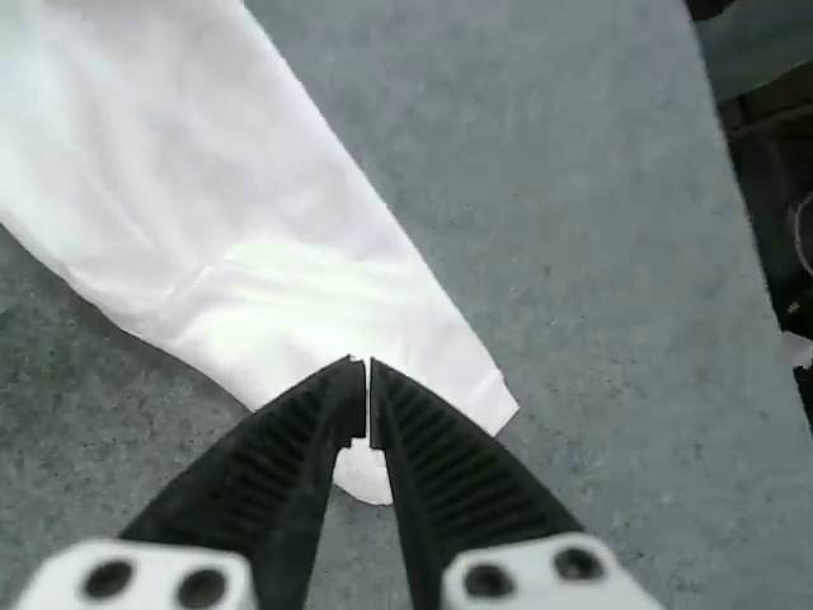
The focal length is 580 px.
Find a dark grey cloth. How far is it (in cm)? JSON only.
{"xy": [537, 139], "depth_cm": 34.3}
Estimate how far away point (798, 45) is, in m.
0.83
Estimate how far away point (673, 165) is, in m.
0.38
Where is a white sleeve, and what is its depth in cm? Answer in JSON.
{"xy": [179, 178], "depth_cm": 27.7}
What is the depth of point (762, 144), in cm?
130.0
